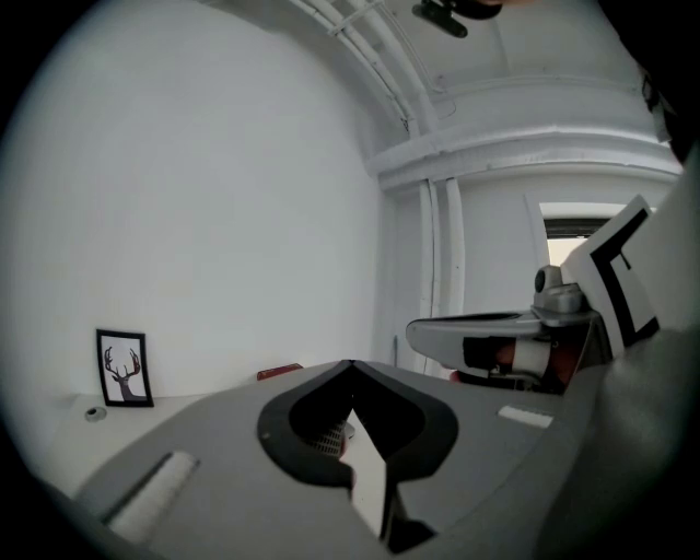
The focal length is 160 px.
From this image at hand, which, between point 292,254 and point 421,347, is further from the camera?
point 292,254

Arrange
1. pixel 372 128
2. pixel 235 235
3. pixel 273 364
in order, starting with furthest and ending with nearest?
pixel 372 128 → pixel 273 364 → pixel 235 235

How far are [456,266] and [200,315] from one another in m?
1.26

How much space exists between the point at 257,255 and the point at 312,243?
0.26m

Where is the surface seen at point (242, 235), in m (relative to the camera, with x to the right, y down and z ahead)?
(-0.370, -0.151, 0.500)

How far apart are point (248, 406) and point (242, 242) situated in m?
0.58

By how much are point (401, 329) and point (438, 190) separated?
1.16 meters

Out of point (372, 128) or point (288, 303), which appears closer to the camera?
point (288, 303)

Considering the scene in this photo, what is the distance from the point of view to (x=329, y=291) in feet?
2.67

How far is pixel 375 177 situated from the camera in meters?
1.20

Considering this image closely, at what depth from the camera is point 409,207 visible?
4.567 feet

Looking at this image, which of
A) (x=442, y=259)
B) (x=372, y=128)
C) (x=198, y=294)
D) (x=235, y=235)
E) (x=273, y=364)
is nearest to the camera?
(x=198, y=294)

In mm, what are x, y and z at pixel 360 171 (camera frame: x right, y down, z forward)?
(72, -759, 1035)

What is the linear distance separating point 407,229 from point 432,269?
0.52m

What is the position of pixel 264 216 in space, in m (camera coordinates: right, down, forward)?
(-0.322, -0.239, 0.558)

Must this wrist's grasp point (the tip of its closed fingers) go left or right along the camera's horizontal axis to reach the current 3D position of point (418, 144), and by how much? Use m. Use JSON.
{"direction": "right", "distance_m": 0.423}

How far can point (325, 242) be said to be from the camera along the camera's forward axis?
79.7cm

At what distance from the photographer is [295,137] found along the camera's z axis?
2.077 ft

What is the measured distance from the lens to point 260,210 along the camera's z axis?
0.55m

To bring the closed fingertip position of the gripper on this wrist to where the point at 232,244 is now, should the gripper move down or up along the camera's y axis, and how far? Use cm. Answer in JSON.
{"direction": "up", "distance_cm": 17.0}

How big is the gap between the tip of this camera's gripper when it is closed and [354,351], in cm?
94.0

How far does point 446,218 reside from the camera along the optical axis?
3.466 ft

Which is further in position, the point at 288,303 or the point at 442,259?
the point at 442,259

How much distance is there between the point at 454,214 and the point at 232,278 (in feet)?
4.21

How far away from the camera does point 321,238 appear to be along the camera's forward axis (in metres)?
0.77

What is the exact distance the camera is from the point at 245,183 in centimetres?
49.2

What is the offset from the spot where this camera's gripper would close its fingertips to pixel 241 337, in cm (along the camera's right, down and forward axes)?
(-38.0, 14.5, 38.0)
